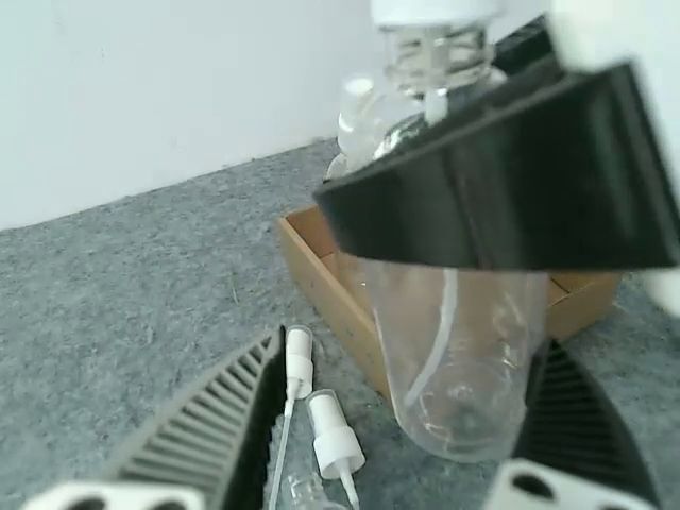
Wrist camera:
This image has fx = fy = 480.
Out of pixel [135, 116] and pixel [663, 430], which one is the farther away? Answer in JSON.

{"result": "pixel [135, 116]"}

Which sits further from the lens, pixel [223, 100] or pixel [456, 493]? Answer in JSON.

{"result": "pixel [223, 100]"}

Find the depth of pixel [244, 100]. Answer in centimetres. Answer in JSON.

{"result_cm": 43.8}

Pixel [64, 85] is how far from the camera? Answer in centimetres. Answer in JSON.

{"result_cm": 36.6}

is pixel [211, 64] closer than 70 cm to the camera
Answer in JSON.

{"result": true}

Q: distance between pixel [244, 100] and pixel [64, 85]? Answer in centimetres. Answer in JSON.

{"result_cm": 14.3}

